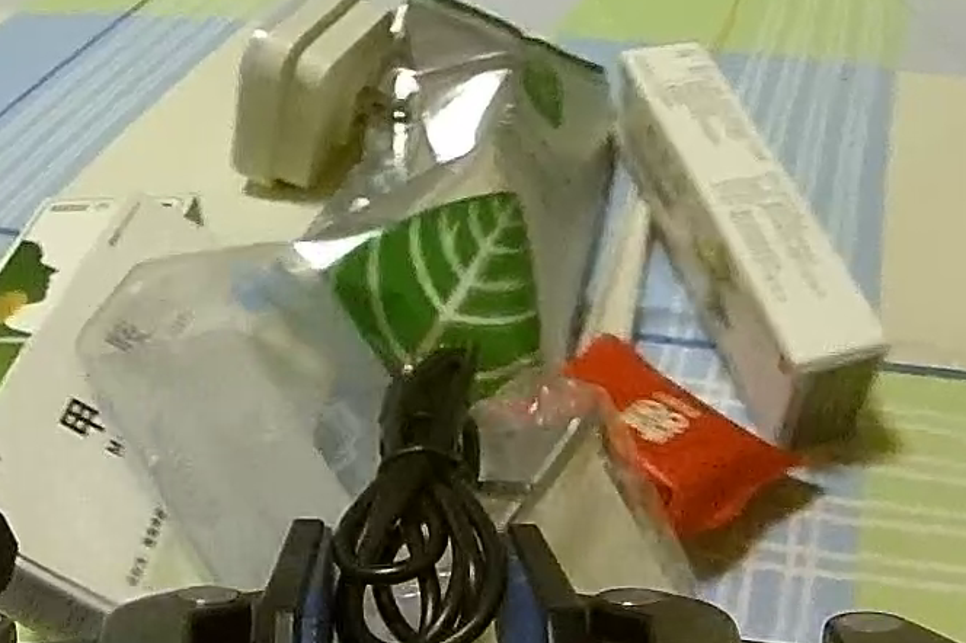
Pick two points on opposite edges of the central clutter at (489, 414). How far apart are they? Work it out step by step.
Actual span ~ 17.7 cm
Edge pixels: (136, 195), (728, 562)
Span in the image = sqrt((728 - 136)**2 + (562 - 195)**2) = 697 px
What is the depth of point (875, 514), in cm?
24.2
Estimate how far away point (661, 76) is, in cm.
30.9
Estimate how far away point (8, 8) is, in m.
0.551
